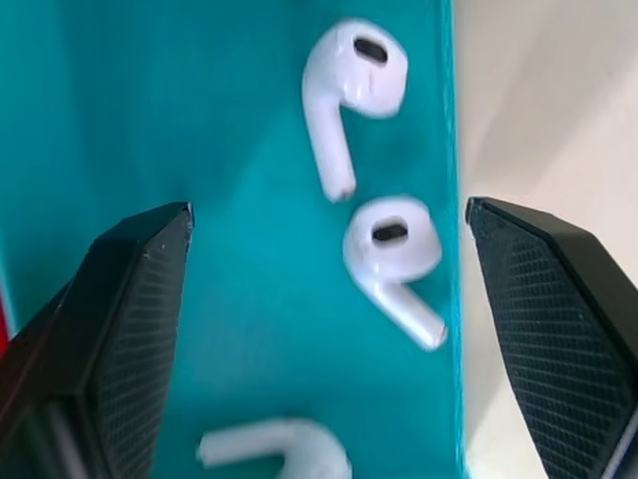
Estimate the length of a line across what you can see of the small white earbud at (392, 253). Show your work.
Actual size ≈ 2.6 cm
Opposite edges: (388, 198), (397, 323)
Size in pixels = sqrt((397 - 388)^2 + (323 - 198)^2) = 125 px
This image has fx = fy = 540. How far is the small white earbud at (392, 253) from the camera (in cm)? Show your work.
Depth = focal length * actual size / size in pixels = 540 * 2.6 / 125 = 11.2 cm
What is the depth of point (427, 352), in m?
0.115
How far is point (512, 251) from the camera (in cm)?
8.6
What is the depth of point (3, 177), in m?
0.083
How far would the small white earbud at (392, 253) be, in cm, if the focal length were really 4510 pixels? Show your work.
Depth = focal length * actual size / size in pixels = 4510 * 2.6 / 125 = 93.8 cm
